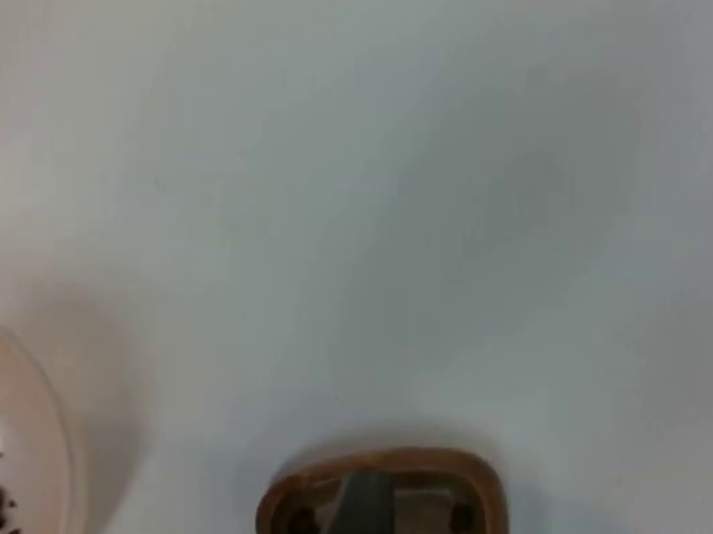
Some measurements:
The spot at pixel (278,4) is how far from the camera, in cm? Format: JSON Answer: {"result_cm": 38.8}
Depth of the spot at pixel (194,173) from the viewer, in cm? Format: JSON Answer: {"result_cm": 37.2}
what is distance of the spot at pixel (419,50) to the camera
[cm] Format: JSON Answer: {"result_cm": 37.7}
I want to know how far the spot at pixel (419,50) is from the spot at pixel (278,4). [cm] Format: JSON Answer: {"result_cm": 7.0}
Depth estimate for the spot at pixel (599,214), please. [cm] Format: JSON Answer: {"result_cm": 35.3}
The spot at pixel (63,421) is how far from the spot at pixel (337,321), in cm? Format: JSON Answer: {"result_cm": 12.5}
